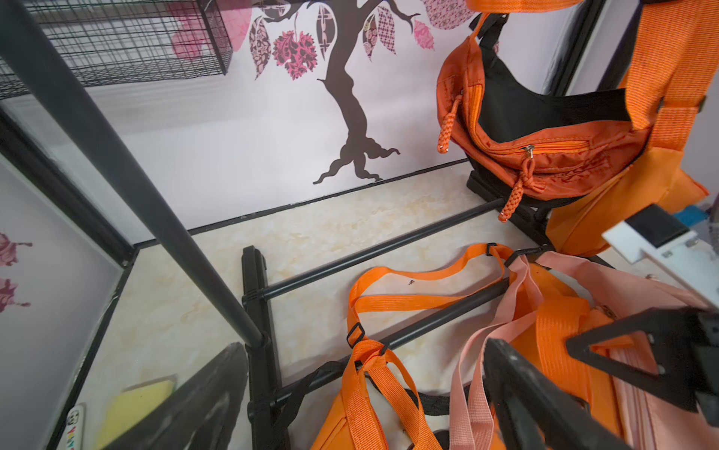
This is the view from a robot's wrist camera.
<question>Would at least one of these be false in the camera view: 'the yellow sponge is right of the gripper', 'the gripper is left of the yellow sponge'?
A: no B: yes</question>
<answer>B</answer>
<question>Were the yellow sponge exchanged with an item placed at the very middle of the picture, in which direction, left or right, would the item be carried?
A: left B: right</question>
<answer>A</answer>
